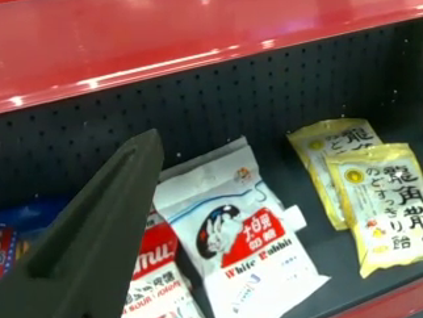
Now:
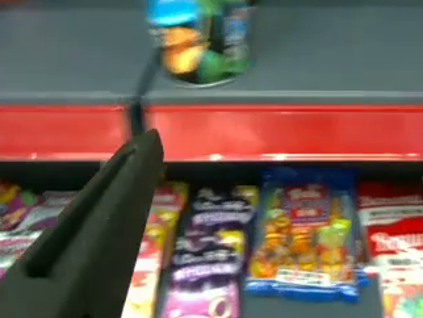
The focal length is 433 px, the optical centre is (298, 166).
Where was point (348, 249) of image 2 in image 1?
hidden
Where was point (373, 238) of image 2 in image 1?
hidden
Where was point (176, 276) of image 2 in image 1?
out of view
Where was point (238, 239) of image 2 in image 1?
out of view
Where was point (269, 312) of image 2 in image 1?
out of view
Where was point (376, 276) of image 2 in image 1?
out of view
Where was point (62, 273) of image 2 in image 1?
on the gripper
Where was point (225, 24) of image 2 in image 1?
out of view
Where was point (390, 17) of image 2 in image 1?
out of view
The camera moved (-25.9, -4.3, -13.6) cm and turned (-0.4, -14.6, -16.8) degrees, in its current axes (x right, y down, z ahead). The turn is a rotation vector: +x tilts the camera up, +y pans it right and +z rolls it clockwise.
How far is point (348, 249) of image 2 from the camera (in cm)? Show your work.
Match in image 1: hidden, so can't triangulate
Depth by eye ≈ 65.8 cm
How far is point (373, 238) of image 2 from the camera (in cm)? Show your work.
Match in image 1: hidden, so can't triangulate
Depth by eye ≈ 65.7 cm
